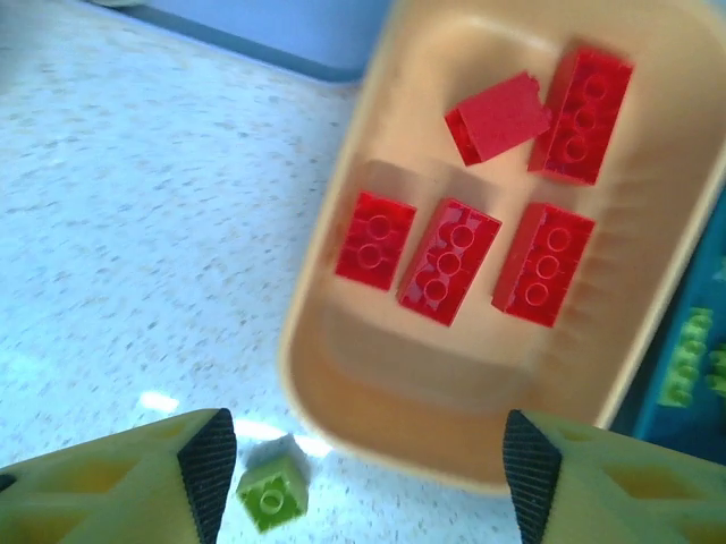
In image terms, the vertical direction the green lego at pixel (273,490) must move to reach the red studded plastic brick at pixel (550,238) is up.
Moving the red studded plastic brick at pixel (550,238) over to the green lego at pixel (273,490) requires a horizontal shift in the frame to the left.
